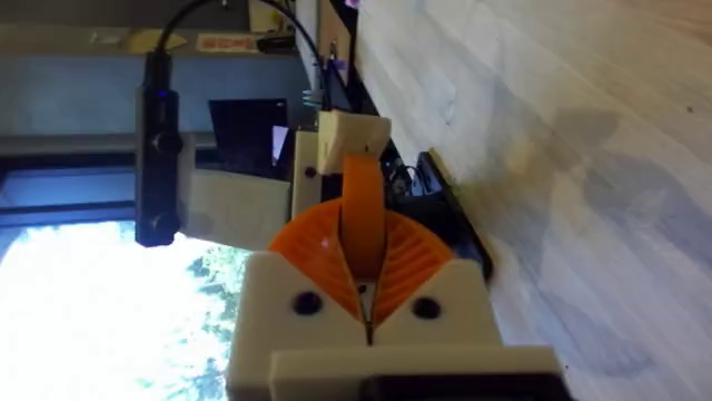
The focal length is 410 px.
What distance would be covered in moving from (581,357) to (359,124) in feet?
0.758

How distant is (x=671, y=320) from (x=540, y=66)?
0.194m

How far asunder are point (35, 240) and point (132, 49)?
1.561m

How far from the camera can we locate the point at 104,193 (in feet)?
10.402

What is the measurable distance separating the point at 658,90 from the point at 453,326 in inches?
7.50

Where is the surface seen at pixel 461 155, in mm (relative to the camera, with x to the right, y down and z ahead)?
(111, -43, 450)

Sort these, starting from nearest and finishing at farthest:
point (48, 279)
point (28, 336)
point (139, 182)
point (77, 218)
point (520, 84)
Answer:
point (139, 182)
point (520, 84)
point (28, 336)
point (48, 279)
point (77, 218)

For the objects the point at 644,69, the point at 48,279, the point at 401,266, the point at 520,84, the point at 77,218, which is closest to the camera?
the point at 401,266

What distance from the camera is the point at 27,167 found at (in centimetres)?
305.8

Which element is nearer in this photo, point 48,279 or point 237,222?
point 237,222

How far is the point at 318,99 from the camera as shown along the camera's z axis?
1.684 meters

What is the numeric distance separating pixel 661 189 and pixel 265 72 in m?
3.191

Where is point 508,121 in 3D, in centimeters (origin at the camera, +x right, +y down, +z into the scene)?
(13.1, -6.4, 35.9)

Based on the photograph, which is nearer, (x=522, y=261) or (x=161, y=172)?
(x=161, y=172)

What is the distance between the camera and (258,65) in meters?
3.100

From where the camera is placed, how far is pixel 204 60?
9.789 feet

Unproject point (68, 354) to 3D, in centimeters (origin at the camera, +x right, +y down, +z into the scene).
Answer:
(-186.7, 102.3, 259.4)

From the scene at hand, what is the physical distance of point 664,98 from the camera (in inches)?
8.65

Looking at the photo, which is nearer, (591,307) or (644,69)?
(644,69)

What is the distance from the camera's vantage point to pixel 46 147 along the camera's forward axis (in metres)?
3.039

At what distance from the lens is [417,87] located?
0.555 metres

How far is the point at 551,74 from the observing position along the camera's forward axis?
303mm

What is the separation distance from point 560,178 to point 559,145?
0.025 m
